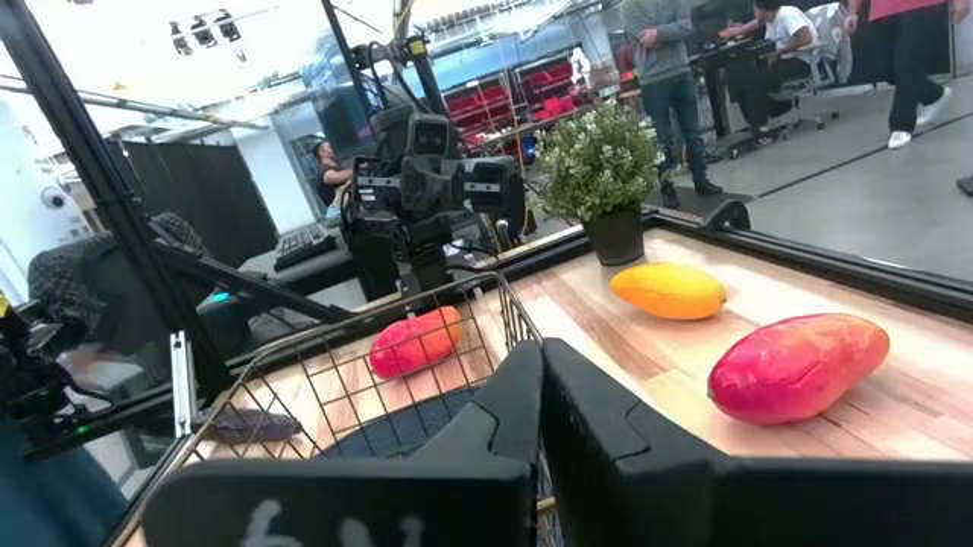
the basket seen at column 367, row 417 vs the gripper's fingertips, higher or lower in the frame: lower
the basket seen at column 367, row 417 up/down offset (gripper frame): down 261 millimeters
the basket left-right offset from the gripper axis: left 144 millimeters
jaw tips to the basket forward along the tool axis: 332 millimeters
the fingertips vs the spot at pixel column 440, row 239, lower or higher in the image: lower
